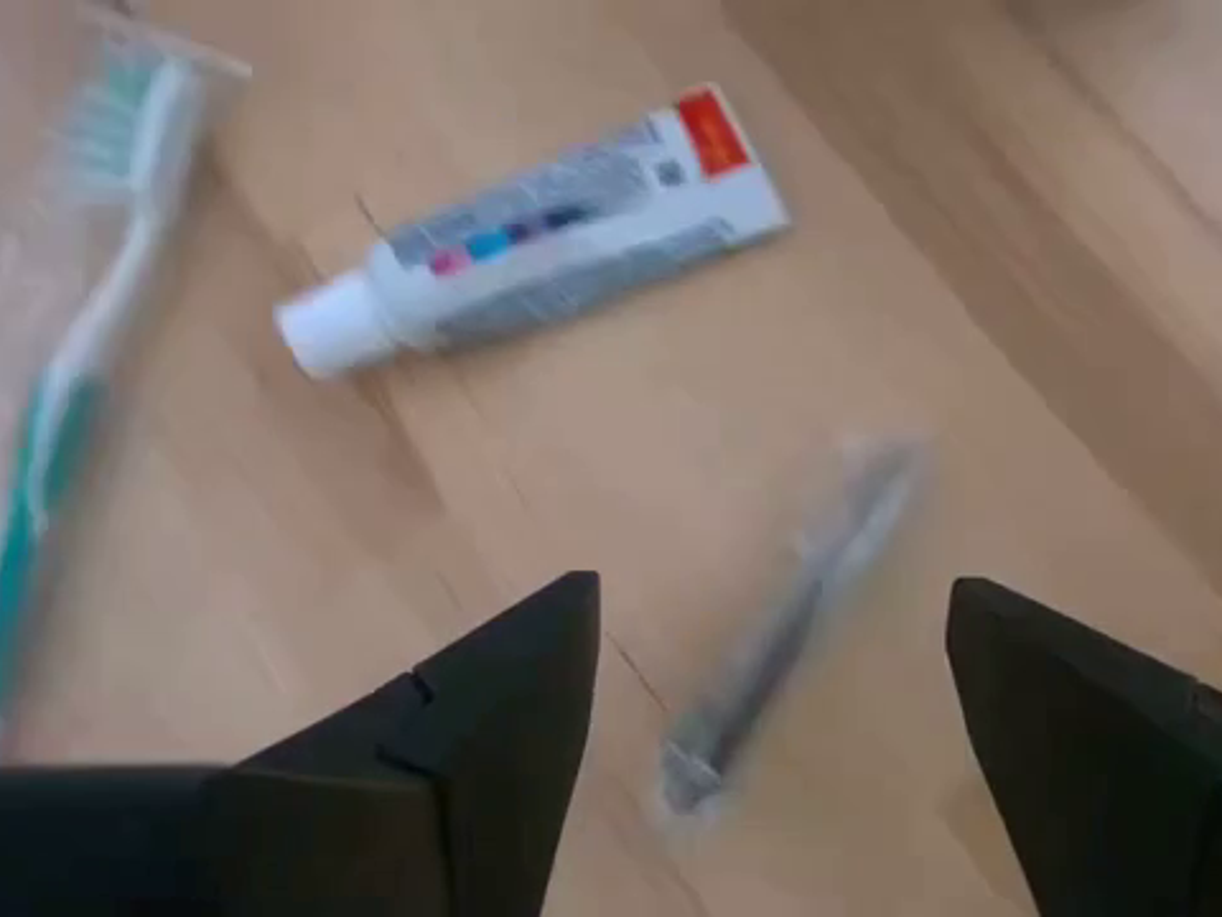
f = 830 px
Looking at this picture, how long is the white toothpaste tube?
100 millimeters
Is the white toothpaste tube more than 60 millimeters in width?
no
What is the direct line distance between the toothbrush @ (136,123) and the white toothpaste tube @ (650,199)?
114 millimeters
